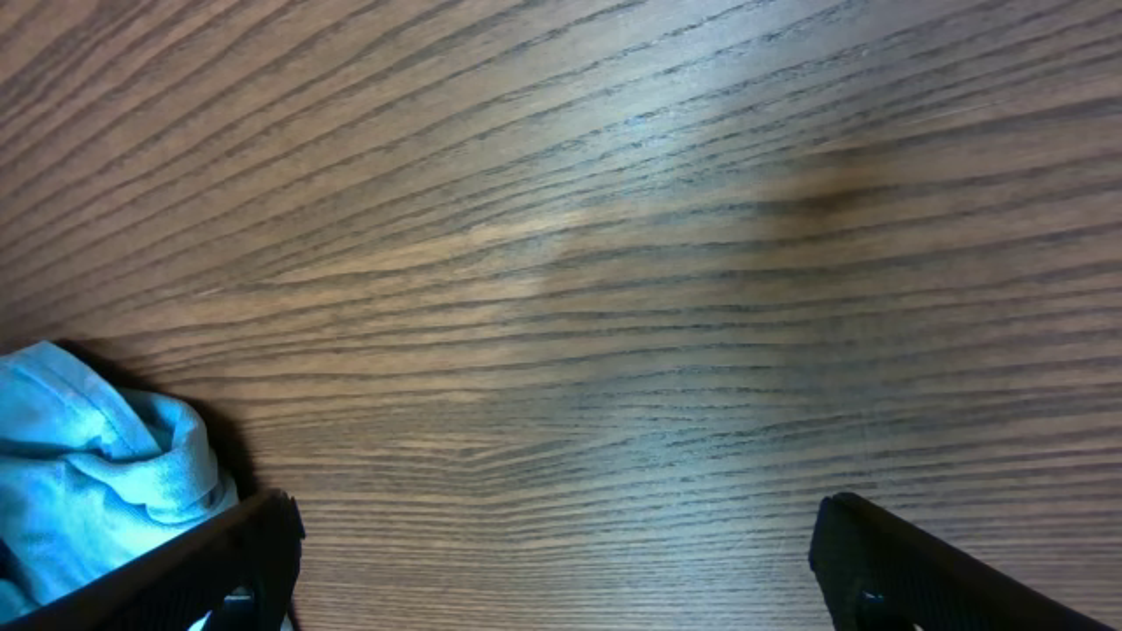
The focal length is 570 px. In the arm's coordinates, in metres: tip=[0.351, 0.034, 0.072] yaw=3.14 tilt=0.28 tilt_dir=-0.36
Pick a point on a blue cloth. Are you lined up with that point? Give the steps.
Blue cloth: pixel (114, 482)
Where the gripper would land: (629, 345)
Offset right in the image: about -0.181 m
Offset up in the image: about -0.062 m
Image right, in the arm's axes = (cos(yaw), sin(yaw)) = (cos(3.14), sin(3.14)) = (-1.000, 0.002)
Image up, in the arm's axes = (-sin(yaw), cos(yaw)) = (-0.002, -1.000)
Move = offset right * image right + offset up * image up = -0.181 * (-1.000, 0.002) + (-0.062) * (-0.002, -1.000) = (0.181, 0.062) m
Goal = tip + move = (0.351, 0.034) + (0.181, 0.062) = (0.532, 0.096) m
Distance to move = sqrt(0.181^2 + 0.062^2) = 0.191 m
Lined up (within 0.02 m)? 0.191 >= 0.02, so no
